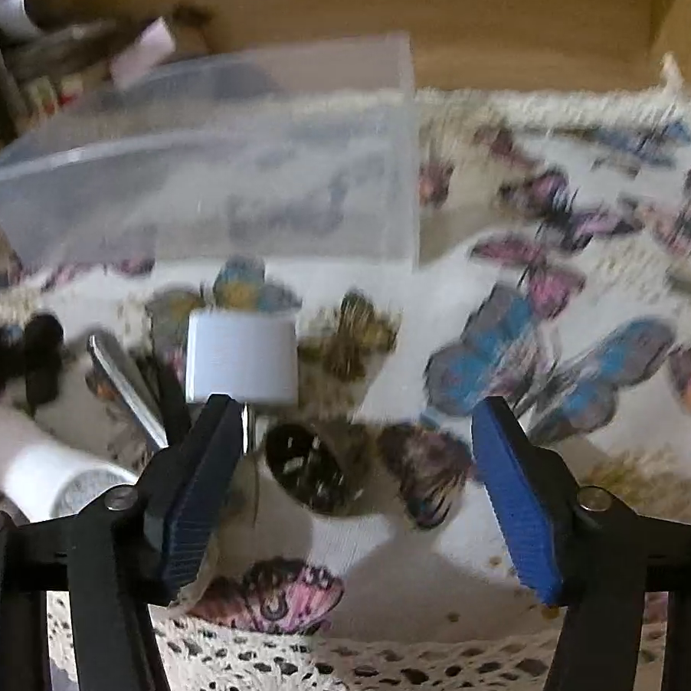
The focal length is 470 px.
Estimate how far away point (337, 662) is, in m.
0.092
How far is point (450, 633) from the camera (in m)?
0.100
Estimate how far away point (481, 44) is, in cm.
38.4
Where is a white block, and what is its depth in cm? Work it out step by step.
Position in the image: (241, 358)
Edges: (185, 355), (297, 359)
Span in pixels = sqrt((297 - 185)**2 + (359 - 355)**2) = 112 px
Physical span ~ 3.6 cm
Distance = focal length * physical span / span in pixels = 470 * 3.6 / 112 = 15.1 cm
